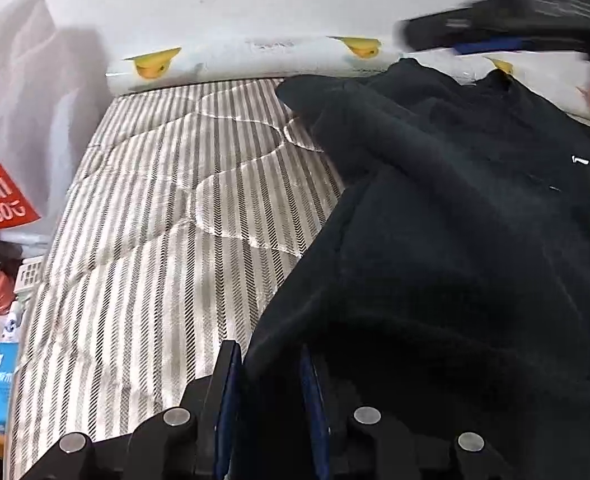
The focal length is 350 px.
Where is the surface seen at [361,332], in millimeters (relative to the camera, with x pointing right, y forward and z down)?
(28, 137, 38)

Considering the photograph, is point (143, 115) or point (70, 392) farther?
point (143, 115)

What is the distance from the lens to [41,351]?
13.7 cm

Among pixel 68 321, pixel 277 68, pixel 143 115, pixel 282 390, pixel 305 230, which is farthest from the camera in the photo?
pixel 277 68

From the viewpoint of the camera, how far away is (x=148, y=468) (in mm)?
54

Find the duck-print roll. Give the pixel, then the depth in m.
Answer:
[253, 56], 0.349 m

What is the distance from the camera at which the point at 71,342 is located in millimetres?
144

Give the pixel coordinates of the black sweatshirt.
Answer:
(488, 277)

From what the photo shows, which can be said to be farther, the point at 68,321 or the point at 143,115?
the point at 143,115

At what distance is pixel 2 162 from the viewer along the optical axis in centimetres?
26.5

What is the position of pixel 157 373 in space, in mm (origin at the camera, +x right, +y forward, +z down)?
(-62, 139, 60)

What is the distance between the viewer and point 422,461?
6.4 cm

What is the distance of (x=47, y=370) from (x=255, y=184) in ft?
0.569

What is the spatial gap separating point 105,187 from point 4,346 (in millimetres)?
207

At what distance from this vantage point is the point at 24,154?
0.937ft

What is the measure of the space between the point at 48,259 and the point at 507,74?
21.25 inches

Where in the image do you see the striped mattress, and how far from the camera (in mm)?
[175, 221], 206 mm

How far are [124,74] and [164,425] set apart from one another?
38.2cm

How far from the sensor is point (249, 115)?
0.304 m

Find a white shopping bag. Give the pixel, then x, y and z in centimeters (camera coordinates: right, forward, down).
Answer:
[1, 120], at (-30.0, 24.7, -13.3)

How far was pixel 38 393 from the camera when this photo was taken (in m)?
0.122
